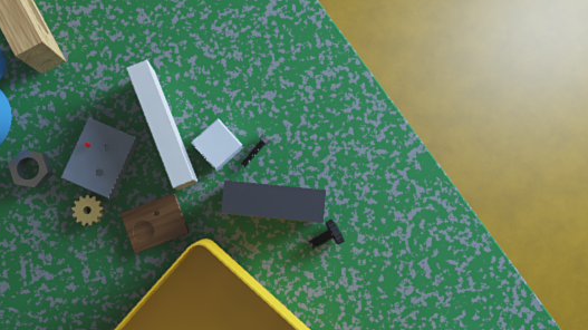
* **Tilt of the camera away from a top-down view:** 6°
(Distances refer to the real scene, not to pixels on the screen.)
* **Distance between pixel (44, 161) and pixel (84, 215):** 0.075m
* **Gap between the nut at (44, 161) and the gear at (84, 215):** 0.043m
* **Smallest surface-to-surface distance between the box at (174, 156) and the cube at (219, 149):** 0.011m
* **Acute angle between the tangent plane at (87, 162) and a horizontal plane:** 0°
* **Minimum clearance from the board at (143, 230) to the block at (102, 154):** 0.019m
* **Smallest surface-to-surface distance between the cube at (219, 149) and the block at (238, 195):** 0.016m
